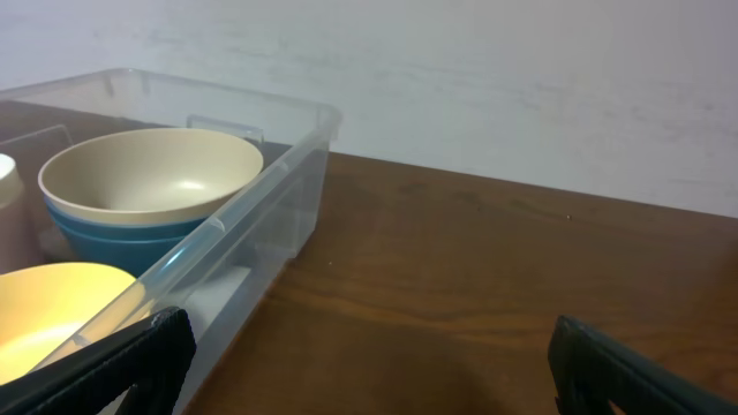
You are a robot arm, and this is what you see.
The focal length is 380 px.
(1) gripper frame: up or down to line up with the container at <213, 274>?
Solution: down
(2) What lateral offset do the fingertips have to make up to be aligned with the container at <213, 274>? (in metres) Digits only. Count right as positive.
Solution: -0.087
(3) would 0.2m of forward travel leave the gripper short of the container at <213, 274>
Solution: No
